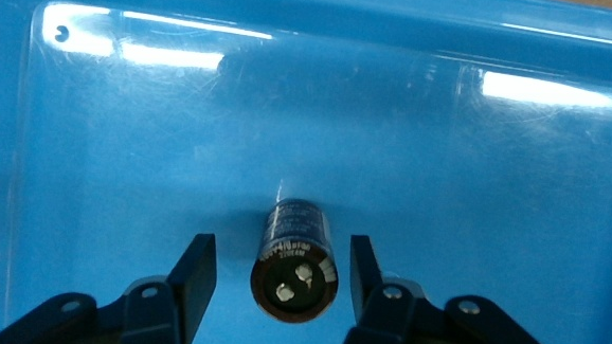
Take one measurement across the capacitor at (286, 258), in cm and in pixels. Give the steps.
True span ≈ 2.8 cm
Endpoints: (258, 250), (337, 274)
Span in pixels = √((337 - 258)² + (274 - 250)²) = 83 px
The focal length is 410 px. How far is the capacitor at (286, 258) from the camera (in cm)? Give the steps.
Depth = focal length × true span / span in pixels = 410 × 2.8 / 83 = 13.8 cm
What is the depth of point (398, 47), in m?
0.177
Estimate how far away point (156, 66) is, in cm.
17.6
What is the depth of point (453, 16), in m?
0.146
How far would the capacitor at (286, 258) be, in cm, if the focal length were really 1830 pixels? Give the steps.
Depth = focal length × true span / span in pixels = 1830 × 2.8 / 83 = 61.7 cm
